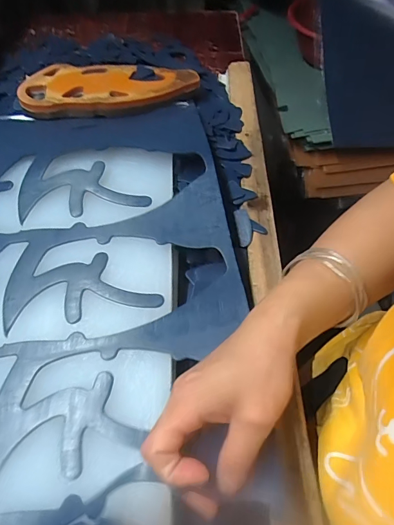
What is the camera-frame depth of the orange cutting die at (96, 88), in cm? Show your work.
Edge pixels: (17, 88), (198, 88)
True size across the line of sight: about 24.1 cm
Apparent size = 198 - 17 = 181 px
Focal length: about 380 px
Distance from the camera = focal length * true size / apparent size = 380 * 24.1 / 181 = 50.6 cm
